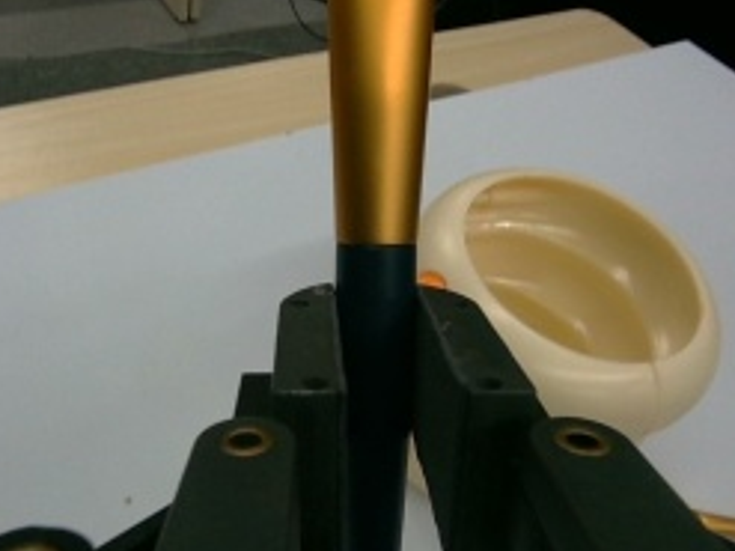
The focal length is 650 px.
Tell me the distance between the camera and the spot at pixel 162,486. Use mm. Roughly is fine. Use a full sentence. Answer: In camera coordinates, the spot at pixel 162,486 has a depth of 227 millimeters.
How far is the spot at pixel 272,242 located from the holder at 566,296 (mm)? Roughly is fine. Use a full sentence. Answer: In the real scene, the spot at pixel 272,242 and the holder at 566,296 are separated by 142 millimeters, point to point.
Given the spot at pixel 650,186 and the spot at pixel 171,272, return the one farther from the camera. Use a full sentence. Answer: Checking the spot at pixel 650,186 against the spot at pixel 171,272, the farther from the camera turns out to be the spot at pixel 650,186.
